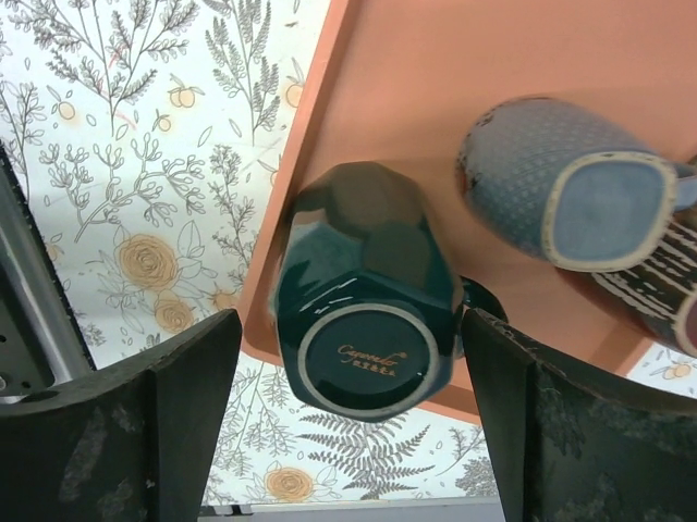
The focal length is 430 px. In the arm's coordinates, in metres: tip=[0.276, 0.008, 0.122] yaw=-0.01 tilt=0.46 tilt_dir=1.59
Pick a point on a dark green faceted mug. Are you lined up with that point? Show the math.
Dark green faceted mug: at (365, 272)
Going straight down, the gripper lands at: (347, 321)
Gap right in the picture ≈ 0.006 m
Gap up in the picture ≈ 0.023 m
Picture right, in the arm's axes = (cos(yaw), sin(yaw)) = (cos(-0.01), sin(-0.01)) = (1.000, -0.010)
Picture up, in the arm's axes = (-sin(yaw), cos(yaw)) = (0.010, 1.000)
Move = gap right · picture right + gap up · picture up = 0.006 · (1.000, -0.010) + 0.023 · (0.010, 1.000) = (0.006, 0.023) m
Goal = tip + move = (0.276, 0.008) + (0.006, 0.023) = (0.282, 0.031) m
Length of the move = √(0.006² + 0.023²) = 0.024 m
Lined up (within 0.02 m)? 0.024 ≥ 0.02, so no
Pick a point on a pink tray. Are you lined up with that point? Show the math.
Pink tray: at (414, 87)
Going straight down, the gripper lands at: (347, 321)
Gap right in the picture ≈ 0.031 m
Gap up in the picture ≈ 0.074 m
Picture right, in the arm's axes = (cos(yaw), sin(yaw)) = (cos(-0.01), sin(-0.01)) = (1.000, -0.010)
Picture up, in the arm's axes = (-sin(yaw), cos(yaw)) = (0.010, 1.000)
Move = gap right · picture right + gap up · picture up = 0.031 · (1.000, -0.010) + 0.074 · (0.010, 1.000) = (0.032, 0.074) m
Goal = tip + move = (0.276, 0.008) + (0.032, 0.074) = (0.308, 0.082) m
Length of the move = √(0.032² + 0.074²) = 0.081 m
Lined up (within 0.02 m)? 0.081 ≥ 0.02, so no
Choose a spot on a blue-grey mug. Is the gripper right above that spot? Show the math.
Blue-grey mug: at (566, 185)
Going straight down, the gripper lands at: (347, 321)
Gap right in the picture ≈ 0.073 m
Gap up in the picture ≈ 0.046 m
Picture right, in the arm's axes = (cos(yaw), sin(yaw)) = (cos(-0.01), sin(-0.01)) = (1.000, -0.010)
Picture up, in the arm's axes = (-sin(yaw), cos(yaw)) = (0.010, 1.000)
Move = gap right · picture right + gap up · picture up = 0.073 · (1.000, -0.010) + 0.046 · (0.010, 1.000) = (0.073, 0.045) m
Goal = tip + move = (0.276, 0.008) + (0.073, 0.045) = (0.349, 0.053) m
Length of the move = √(0.073² + 0.045²) = 0.086 m
Lined up (within 0.02 m)? 0.086 ≥ 0.02, so no
